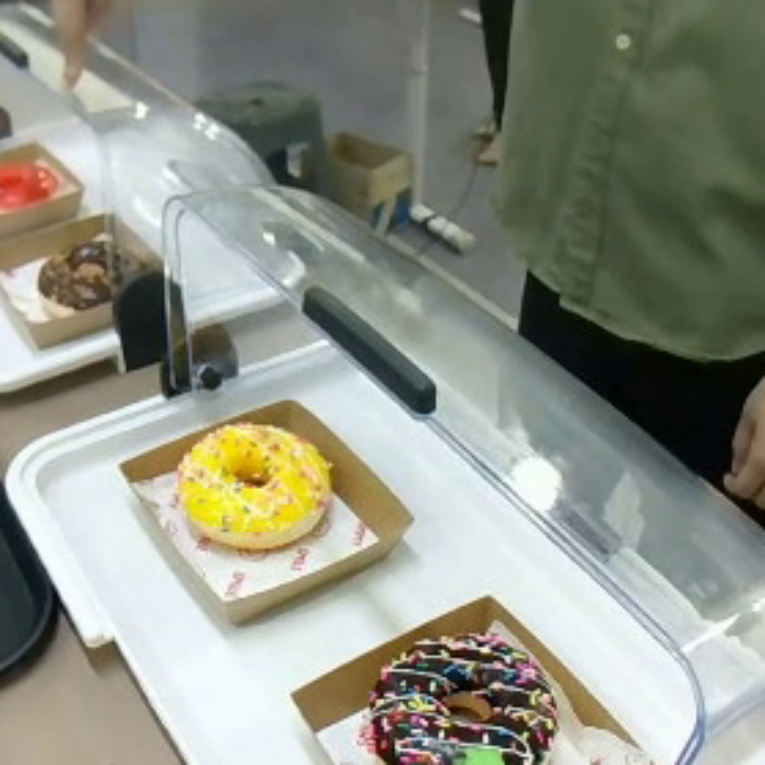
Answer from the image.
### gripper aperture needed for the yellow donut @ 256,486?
Maybe 92 millimeters.

